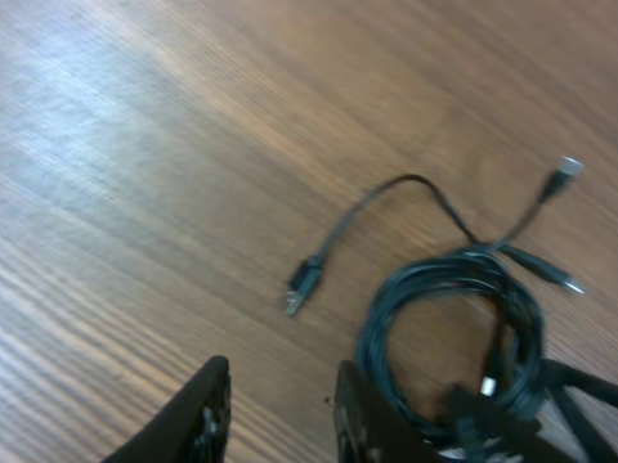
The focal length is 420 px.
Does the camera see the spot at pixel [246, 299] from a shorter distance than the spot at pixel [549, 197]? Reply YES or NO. YES.
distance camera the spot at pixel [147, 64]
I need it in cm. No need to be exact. Roughly 23 centimeters.
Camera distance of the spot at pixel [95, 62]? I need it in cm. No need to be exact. Roughly 22 centimeters.
